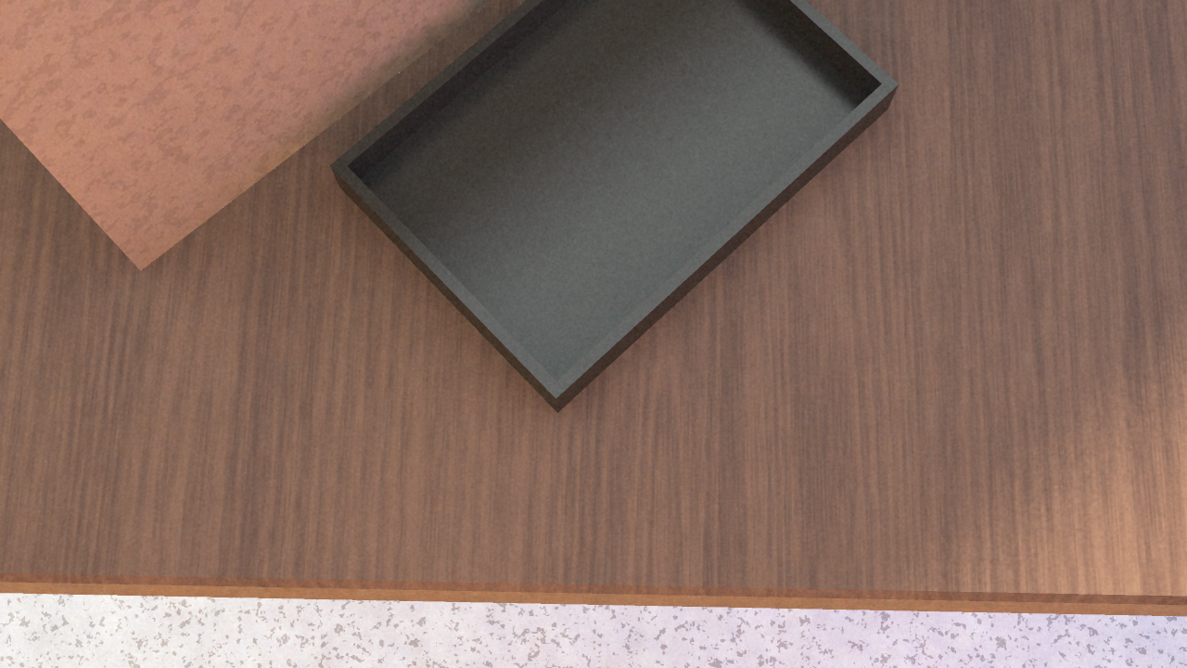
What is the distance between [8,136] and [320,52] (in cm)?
9.7

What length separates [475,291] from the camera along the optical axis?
38.3 cm

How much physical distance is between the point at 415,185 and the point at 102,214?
0.08 meters

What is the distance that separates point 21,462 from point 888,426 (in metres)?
0.22

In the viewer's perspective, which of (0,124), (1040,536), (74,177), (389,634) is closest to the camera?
(74,177)

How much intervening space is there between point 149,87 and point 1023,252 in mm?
221

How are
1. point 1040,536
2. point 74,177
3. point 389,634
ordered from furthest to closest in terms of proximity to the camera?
point 389,634
point 1040,536
point 74,177

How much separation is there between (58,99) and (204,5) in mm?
36

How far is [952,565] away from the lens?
366 mm

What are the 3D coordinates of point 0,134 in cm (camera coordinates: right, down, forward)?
(-15.9, -5.4, 39.9)

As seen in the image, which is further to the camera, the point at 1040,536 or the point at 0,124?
the point at 0,124

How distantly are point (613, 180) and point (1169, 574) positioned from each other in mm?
170

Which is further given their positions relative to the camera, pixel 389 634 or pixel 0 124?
pixel 389 634

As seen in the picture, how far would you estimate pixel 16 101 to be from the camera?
0.30m

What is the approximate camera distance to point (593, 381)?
1.245 ft

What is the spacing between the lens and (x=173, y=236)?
386mm

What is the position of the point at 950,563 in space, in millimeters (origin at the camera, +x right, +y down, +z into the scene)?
(88, 56, 366)

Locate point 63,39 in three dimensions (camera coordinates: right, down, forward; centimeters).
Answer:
(-10.4, -5.8, 29.2)

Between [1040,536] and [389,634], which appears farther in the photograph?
[389,634]

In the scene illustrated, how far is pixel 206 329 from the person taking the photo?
384 mm

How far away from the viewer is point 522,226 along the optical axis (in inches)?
15.27

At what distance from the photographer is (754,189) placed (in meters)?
0.39

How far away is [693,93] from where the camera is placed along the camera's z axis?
0.40m
